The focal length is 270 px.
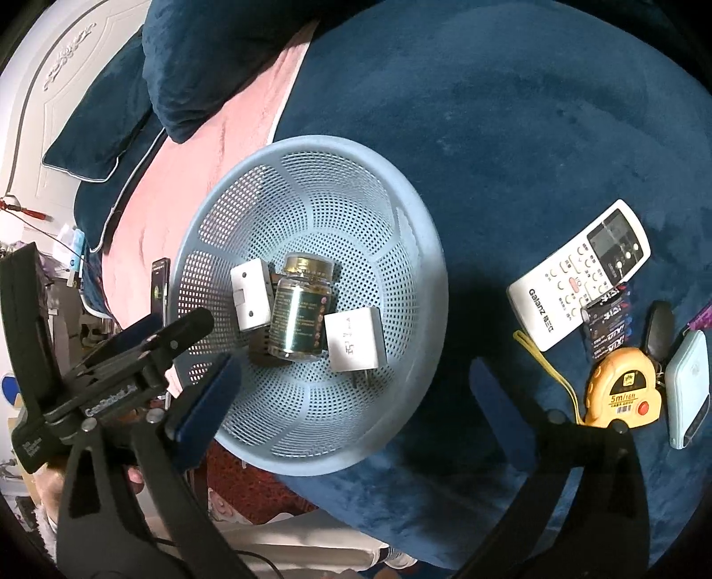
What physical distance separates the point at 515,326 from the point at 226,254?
0.279m

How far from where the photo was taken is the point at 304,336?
8.01 inches

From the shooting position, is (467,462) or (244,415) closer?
(467,462)

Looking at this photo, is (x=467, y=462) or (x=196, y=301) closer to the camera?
(x=467, y=462)

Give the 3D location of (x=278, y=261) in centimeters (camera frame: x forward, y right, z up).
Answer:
(27.2, -7.6, 2.4)

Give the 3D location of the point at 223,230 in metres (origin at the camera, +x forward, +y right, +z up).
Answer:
(0.256, -0.133, 0.056)

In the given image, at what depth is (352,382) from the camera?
21.8 cm

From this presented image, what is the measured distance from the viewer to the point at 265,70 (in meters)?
0.364

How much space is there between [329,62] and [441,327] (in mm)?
401

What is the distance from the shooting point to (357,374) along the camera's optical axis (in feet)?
0.714

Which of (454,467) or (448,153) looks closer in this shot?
(454,467)

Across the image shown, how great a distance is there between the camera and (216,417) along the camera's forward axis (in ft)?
0.266

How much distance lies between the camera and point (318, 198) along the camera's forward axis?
0.250 meters

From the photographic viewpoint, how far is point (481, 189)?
19.6cm

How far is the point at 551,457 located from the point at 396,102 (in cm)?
31.1

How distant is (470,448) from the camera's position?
0.551ft

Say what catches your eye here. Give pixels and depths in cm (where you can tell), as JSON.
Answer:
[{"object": "yellow tape measure", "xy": [621, 389]}, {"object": "white remote", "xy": [578, 281], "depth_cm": 14.6}, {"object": "white plug adapter", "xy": [353, 340], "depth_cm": 19.5}, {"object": "gold-capped jar", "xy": [300, 310], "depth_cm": 20.5}, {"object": "pale blue box", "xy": [688, 389]}, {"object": "blue perforated basket", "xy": [427, 276], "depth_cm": 13.4}]

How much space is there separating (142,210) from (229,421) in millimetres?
488
